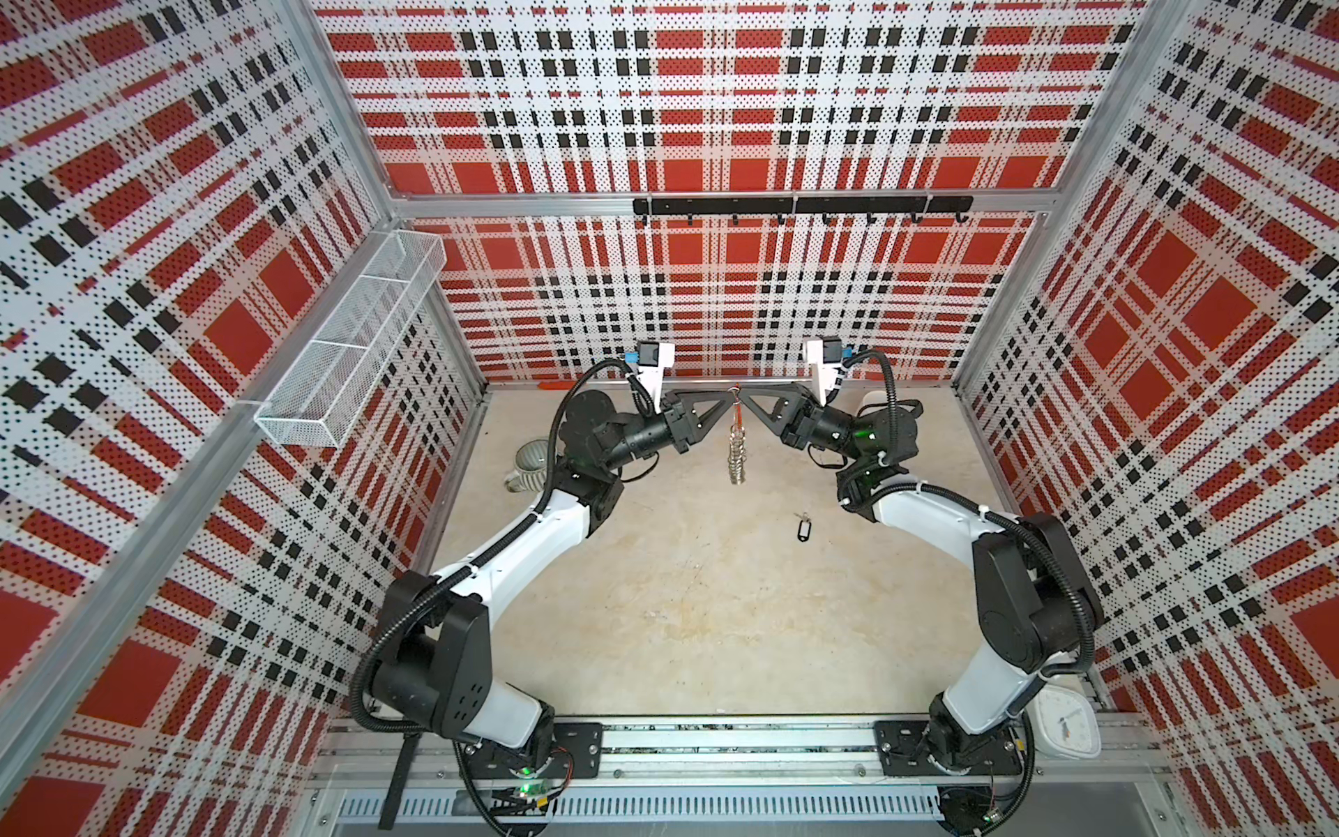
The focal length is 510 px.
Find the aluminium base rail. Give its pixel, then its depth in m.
(1066, 749), 0.720 m
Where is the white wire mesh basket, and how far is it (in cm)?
(360, 334), 79.0 cm
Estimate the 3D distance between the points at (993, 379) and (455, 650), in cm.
118.8
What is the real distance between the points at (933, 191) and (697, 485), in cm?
70.5
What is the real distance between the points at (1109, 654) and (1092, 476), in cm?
29.2
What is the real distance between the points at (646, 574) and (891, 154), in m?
0.852
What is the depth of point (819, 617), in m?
0.884
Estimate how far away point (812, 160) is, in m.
0.885
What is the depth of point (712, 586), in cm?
91.7
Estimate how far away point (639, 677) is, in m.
0.825
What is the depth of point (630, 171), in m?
0.896
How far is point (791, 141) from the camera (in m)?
0.858
